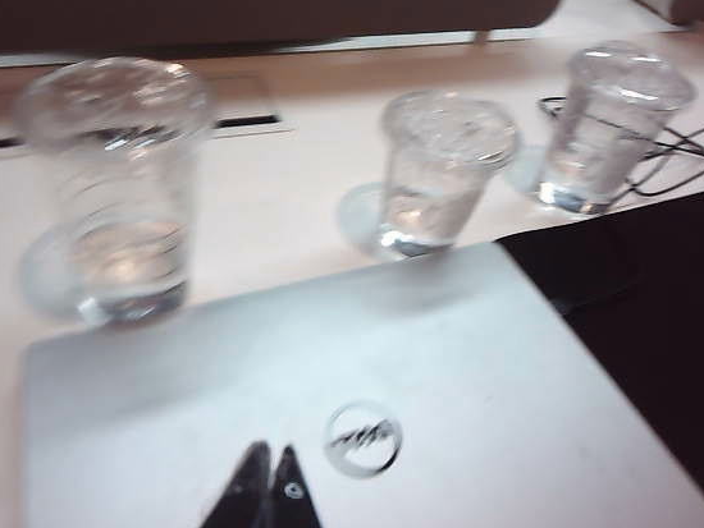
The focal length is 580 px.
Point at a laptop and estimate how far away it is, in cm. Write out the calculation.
Location: (421, 373)
Edge pixels: (23, 391), (620, 391)
Size in pixels = 620 - 23 = 597 px
Physical size ~ 34.0 cm
Distance = focal length * physical size / size in pixels = 580 * 34.0 / 597 = 33.0 cm
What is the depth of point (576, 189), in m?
0.493
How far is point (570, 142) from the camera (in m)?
0.475
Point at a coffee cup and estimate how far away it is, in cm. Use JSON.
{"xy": [442, 170], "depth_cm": 37.2}
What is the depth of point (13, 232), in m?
0.418
